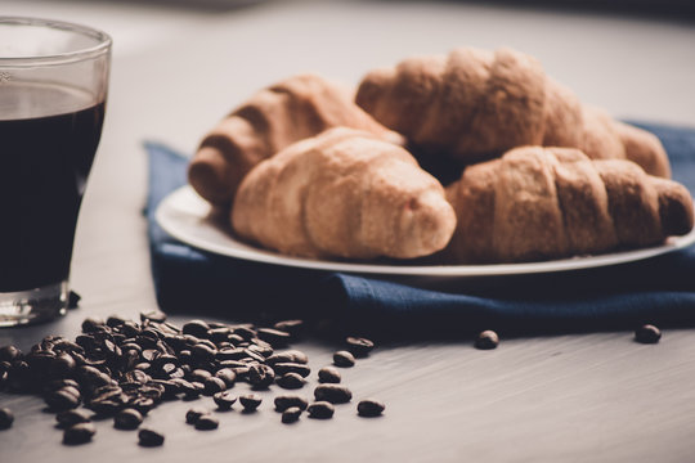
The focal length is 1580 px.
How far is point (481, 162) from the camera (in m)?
0.622
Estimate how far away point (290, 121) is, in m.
0.662
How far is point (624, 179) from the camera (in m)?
0.596
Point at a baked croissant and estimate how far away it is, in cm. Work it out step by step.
Pixel: (497, 109)
Endpoints: (361, 84), (659, 143)
Size in the image = sqrt((659 - 361)^2 + (143 - 84)^2) = 304 px
Actual size: about 12.0 cm
Depth = focal length * actual size / size in the image = 1580 * 12.0 / 304 = 62.4 cm
